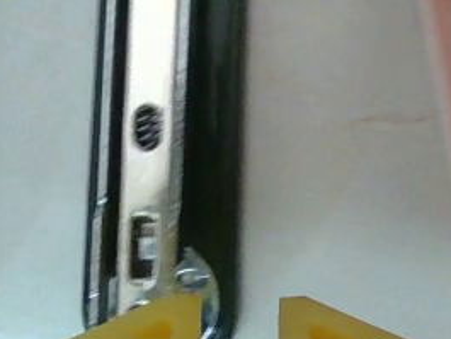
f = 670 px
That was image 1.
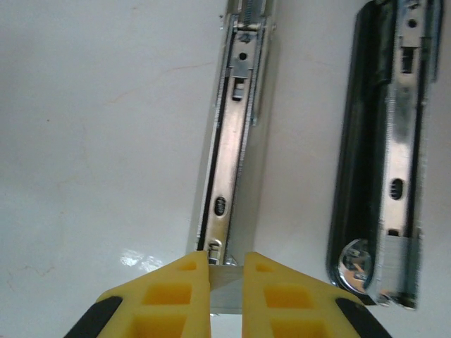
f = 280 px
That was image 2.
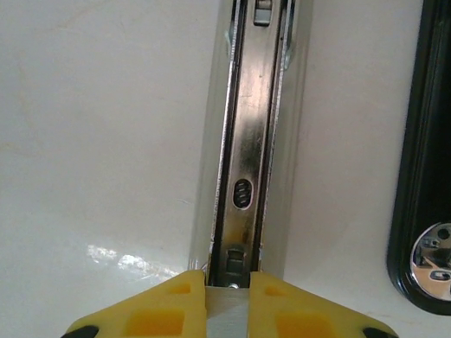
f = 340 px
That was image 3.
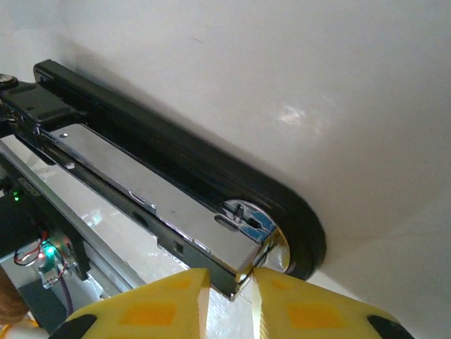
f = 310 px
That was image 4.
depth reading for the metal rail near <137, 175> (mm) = 105
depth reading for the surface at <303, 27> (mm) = 68
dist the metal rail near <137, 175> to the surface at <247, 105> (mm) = 45
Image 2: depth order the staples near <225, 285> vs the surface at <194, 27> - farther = surface at <194, 27>
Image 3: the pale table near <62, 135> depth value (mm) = 138
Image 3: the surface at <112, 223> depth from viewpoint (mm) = 139
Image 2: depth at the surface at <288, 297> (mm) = 72
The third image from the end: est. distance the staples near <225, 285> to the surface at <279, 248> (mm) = 65
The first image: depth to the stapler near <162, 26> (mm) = 130
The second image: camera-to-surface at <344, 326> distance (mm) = 54
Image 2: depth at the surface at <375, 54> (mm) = 126
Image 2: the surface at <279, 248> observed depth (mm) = 152
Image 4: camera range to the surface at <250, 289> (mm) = 126
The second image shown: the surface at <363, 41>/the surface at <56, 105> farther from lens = surface at <56, 105>
